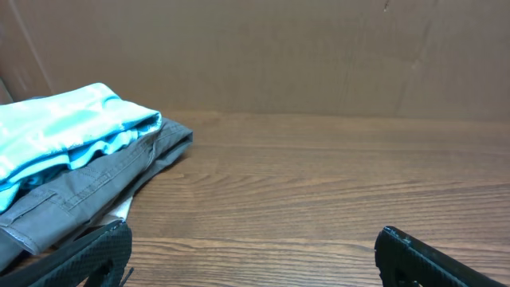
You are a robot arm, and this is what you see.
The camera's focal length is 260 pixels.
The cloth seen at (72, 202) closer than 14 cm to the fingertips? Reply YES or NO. NO
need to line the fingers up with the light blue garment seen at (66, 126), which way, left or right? Easy: left.
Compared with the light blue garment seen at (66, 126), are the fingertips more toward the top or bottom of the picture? The fingertips are nearer the bottom of the picture than the light blue garment seen at (66, 126).
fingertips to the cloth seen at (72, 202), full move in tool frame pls In the tool frame, the offset from the fingertips to the cloth seen at (72, 202) is 18.3 cm left, 9.2 cm down and 13.3 cm forward.
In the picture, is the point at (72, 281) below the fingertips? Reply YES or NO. YES.
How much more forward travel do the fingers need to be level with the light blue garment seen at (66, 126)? The light blue garment seen at (66, 126) is 22.3 cm ahead.
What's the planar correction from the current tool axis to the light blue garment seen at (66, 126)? The alignment correction needed for the light blue garment seen at (66, 126) in the gripper frame is 23.4 cm left and 4.7 cm down.
